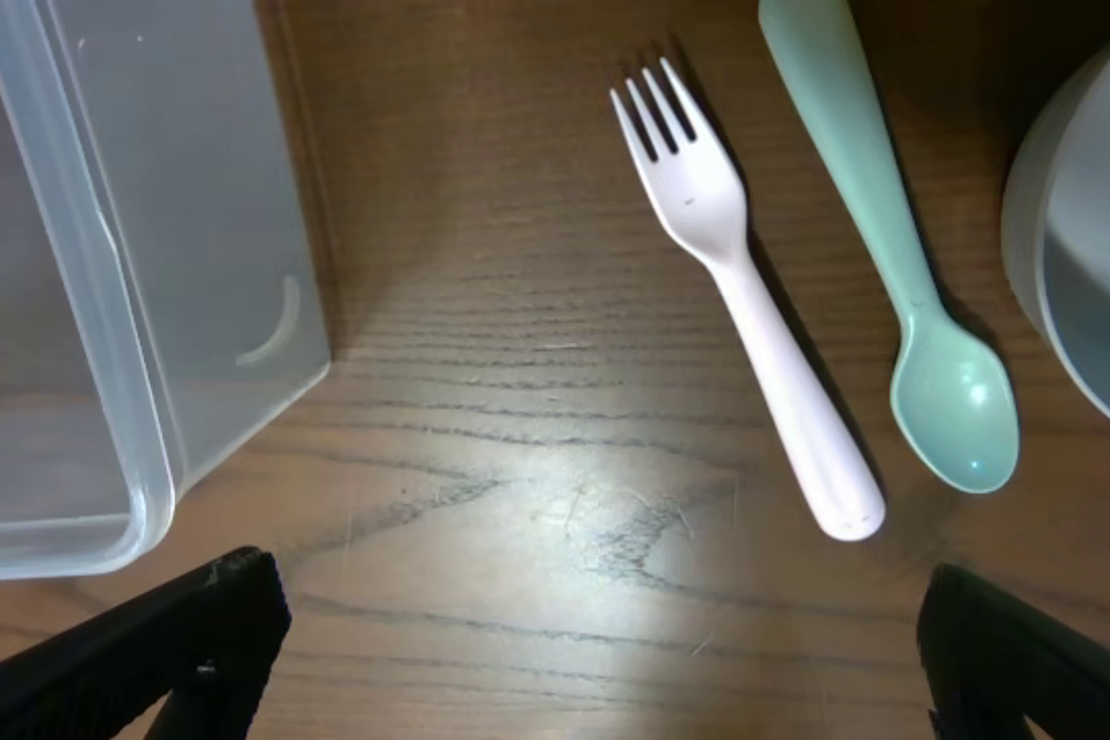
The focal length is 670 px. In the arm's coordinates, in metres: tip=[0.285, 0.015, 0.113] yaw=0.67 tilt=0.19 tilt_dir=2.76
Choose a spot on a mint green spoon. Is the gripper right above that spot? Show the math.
Mint green spoon: at (952, 397)
Going straight down, the gripper lands at: (630, 371)
Gap right in the image ≈ 0.097 m
Gap up in the image ≈ -0.002 m
Image right, in the arm's axes = (cos(yaw), sin(yaw)) = (cos(0.67), sin(0.67)) = (0.784, 0.621)
Image up, in the arm's axes = (-sin(yaw), cos(yaw)) = (-0.621, 0.784)
Move = gap right × image right + gap up × image up = 0.097 × (0.784, 0.621) + (-0.002) × (-0.621, 0.784) = (0.077, 0.059) m
Target = tip + move = (0.285, 0.015) + (0.077, 0.059) = (0.362, 0.074) m
Length of the move = √(0.077² + 0.059²) = 0.097 m
Lined up (within 0.02 m)? 0.097 ≥ 0.02, so no
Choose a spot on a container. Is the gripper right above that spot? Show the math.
Container: at (134, 342)
Going straight down, the gripper lands at: (630, 371)
Gap right in the image ≈ -0.095 m
Gap up in the image ≈ 0.028 m
Image right, in the arm's axes = (cos(yaw), sin(yaw)) = (cos(0.67), sin(0.67)) = (0.784, 0.621)
Image up, in the arm's axes = (-sin(yaw), cos(yaw)) = (-0.621, 0.784)
Move = gap right × image right + gap up × image up = -0.095 × (0.784, 0.621) + 0.028 × (-0.621, 0.784) = (-0.092, -0.037) m
Target = tip + move = (0.285, 0.015) + (-0.092, -0.037) = (0.193, -0.022) m
Length of the move = √((-0.092)² + (-0.037)²) = 0.099 m
Lined up (within 0.02 m)? 0.099 ≥ 0.02, so no
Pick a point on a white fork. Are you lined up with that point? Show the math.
White fork: at (691, 181)
Going straight down, the gripper lands at: (630, 371)
Gap right in the image ≈ 0.017 m
Gap up in the image ≈ 0.060 m
Image right, in the arm's axes = (cos(yaw), sin(yaw)) = (cos(0.67), sin(0.67)) = (0.784, 0.621)
Image up, in the arm's axes = (-sin(yaw), cos(yaw)) = (-0.621, 0.784)
Move = gap right × image right + gap up × image up = 0.017 × (0.784, 0.621) + 0.060 × (-0.621, 0.784) = (-0.024, 0.058) m
Target = tip + move = (0.285, 0.015) + (-0.024, 0.058) = (0.261, 0.073) m
Length of the move = √((-0.024)² + 0.058²) = 0.063 m
Lined up (within 0.02 m)? 0.063 ≥ 0.02, so no
